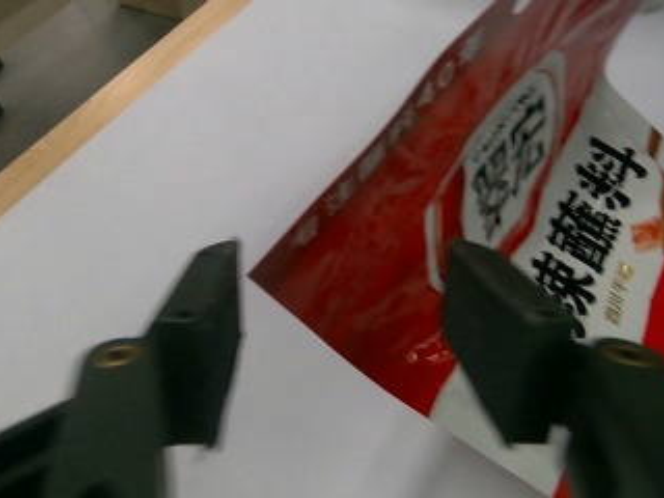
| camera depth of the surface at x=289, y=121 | 342 mm |
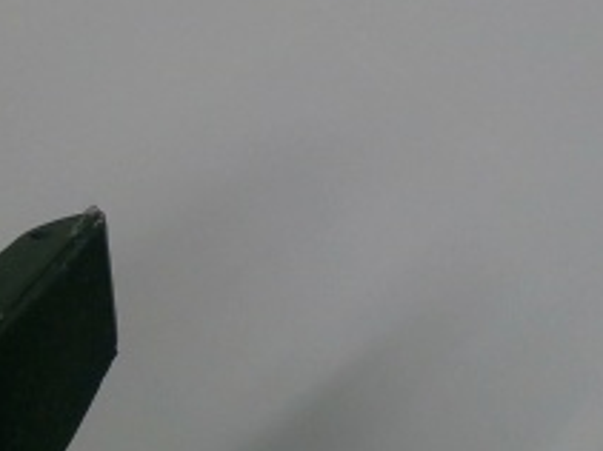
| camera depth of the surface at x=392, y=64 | 225 mm |
